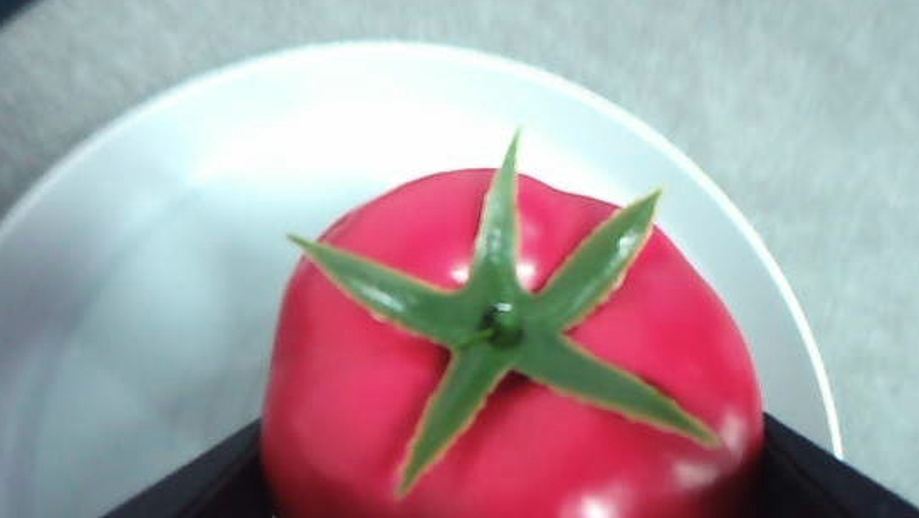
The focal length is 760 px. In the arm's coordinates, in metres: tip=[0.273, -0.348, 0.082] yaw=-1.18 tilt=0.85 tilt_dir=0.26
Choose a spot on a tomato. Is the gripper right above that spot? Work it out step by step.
Tomato: pixel (509, 419)
Spot straight below the gripper: (519, 433)
Offset right in the image ≈ -0.006 m
Offset up in the image ≈ -0.006 m
Image right, in the arm's axes = (cos(yaw), sin(yaw)) = (cos(-1.18), sin(-1.18)) = (0.381, -0.925)
Image up, in the arm's axes = (-sin(yaw), cos(yaw)) = (0.925, 0.381)
Move = offset right * image right + offset up * image up = -0.006 * (0.381, -0.925) + (-0.006) * (0.925, 0.381) = (-0.008, 0.003) m
Target = tip + move = (0.273, -0.348) + (-0.008, 0.003) = (0.265, -0.345) m
Length of the move = sqrt((-0.008)^2 + 0.003^2) = 0.009 m
Lined up (within 0.02 m)? 0.009 < 0.02, so yes
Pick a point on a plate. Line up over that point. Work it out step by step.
Plate: pixel (133, 268)
Spot straight below the gripper: (519, 433)
Offset right in the image ≈ -0.080 m
Offset up in the image ≈ 0.046 m
Image right, in the arm's axes = (cos(yaw), sin(yaw)) = (cos(-1.18), sin(-1.18)) = (0.381, -0.925)
Image up, in the arm's axes = (-sin(yaw), cos(yaw)) = (0.925, 0.381)
Move = offset right * image right + offset up * image up = -0.080 * (0.381, -0.925) + 0.046 * (0.925, 0.381) = (0.012, 0.092) m
Target = tip + move = (0.273, -0.348) + (0.012, 0.092) = (0.285, -0.256) m
Length of the move = sqrt(0.012^2 + 0.092^2) = 0.093 m
Lined up to begin with (within 0.02 m)? 0.093 >= 0.02, so no
